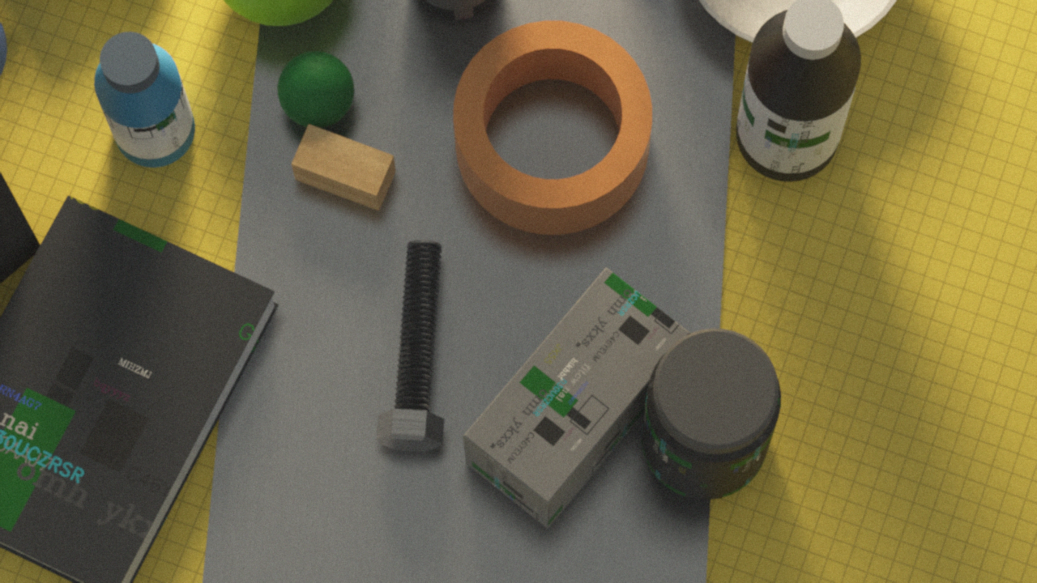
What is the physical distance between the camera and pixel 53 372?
5.226 ft

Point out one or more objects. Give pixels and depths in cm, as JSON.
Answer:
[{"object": "jar", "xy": [710, 414], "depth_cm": 149.3}, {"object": "box", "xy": [572, 398], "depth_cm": 154.7}]

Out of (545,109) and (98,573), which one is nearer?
(98,573)

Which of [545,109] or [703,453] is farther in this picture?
[545,109]

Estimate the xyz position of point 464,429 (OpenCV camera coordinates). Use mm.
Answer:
(-29, 75, 1610)

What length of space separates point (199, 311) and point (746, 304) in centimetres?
30.0

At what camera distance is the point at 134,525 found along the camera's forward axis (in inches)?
61.76

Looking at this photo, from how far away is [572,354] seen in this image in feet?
5.099

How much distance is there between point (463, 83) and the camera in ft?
5.299

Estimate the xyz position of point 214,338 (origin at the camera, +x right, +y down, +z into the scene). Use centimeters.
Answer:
(-16.5, 2.5, 159.8)

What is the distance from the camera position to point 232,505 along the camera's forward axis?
1.598m

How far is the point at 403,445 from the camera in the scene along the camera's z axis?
159.3 cm

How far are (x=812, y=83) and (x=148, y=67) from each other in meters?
0.347

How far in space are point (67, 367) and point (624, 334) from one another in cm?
30.2

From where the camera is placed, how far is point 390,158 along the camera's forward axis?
1.625 meters

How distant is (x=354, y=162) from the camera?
162.5cm

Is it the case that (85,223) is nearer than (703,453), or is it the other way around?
(703,453)

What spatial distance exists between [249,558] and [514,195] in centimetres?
24.2
